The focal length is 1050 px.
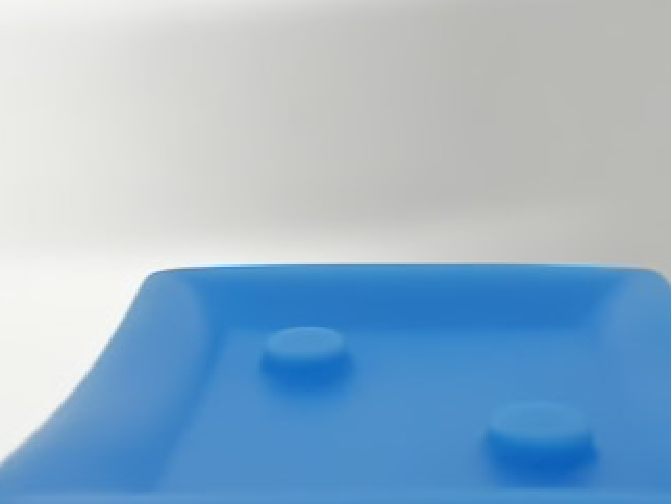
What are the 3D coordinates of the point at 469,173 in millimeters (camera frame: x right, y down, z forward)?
(27, -16, 211)

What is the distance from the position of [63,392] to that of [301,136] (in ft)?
0.251

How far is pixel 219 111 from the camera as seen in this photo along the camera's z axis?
212 millimetres

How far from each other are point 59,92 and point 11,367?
6.0cm

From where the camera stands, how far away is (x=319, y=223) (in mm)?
217

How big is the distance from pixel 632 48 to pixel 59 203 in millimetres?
118

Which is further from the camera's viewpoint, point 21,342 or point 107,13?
point 21,342

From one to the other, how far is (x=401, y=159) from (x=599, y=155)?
0.130ft

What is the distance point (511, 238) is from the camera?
0.213 meters

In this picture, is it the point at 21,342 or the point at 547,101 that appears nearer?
the point at 547,101

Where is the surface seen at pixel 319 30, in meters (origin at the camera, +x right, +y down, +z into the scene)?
(-0.003, -0.043, 0.207)

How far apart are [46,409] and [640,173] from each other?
13.5 centimetres

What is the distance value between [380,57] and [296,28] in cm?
1.7

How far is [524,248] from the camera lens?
214mm

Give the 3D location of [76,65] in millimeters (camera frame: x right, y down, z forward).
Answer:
(-50, -36, 213)

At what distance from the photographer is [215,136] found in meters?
0.214

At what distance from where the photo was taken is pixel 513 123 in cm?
20.8

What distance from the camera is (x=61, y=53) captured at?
212 mm

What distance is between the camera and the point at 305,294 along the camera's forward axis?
0.332ft

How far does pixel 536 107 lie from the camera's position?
0.677 feet
